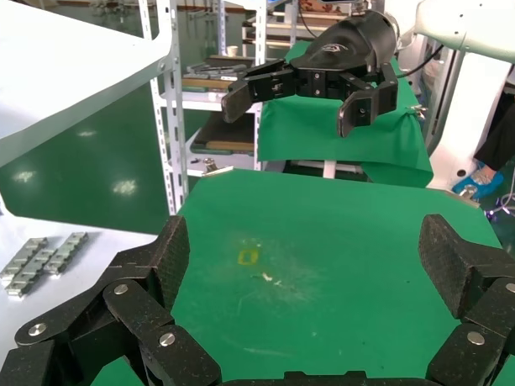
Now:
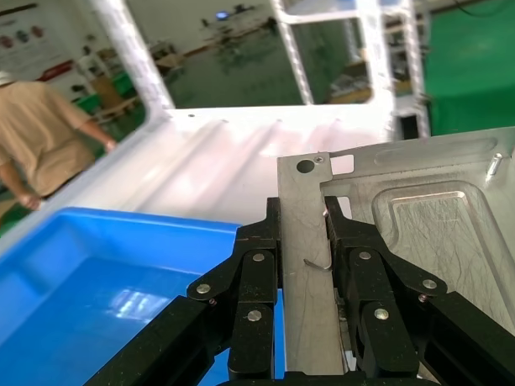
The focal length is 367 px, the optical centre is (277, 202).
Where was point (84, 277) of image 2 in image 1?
out of view
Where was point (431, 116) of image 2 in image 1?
[262, 117]
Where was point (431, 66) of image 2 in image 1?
hidden
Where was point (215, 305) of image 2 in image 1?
on the gripper
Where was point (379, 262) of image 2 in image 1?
on the gripper
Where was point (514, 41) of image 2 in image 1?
hidden
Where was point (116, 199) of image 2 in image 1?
out of view
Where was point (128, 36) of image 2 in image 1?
out of view
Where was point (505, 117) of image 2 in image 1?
[322, 134]
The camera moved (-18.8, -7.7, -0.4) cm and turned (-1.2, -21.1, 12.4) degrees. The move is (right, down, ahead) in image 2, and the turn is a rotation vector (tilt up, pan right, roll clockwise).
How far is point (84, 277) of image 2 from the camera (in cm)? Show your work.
In image 1: out of view, so can't triangulate
Depth by eye ≈ 44.1 cm
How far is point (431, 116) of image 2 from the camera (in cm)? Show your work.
In image 1: (262, 117)
Lens distortion: small
Corrected for the turn = (262, 117) rotated by (1.2, 21.1, -12.4) degrees = (380, 95)
Shift in x = 380 - 431 = -51 px
Pixels from centre = 380 - 277 = 103 px
Depth = (focal length × move right - pixels from centre × move ahead) / shift = (367 × (-18.8) - 103 × (-0.4)) / (-51) = (-6899.6 - (-41.2)) / (-51) = -6858.4 / (-51) = 134.5 cm
